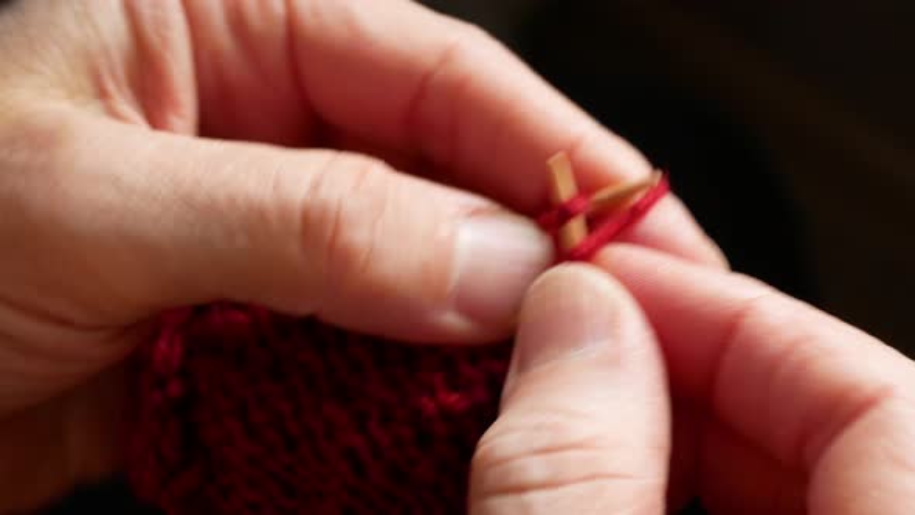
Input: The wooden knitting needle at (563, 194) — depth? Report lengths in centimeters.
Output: It's about 18 cm away.
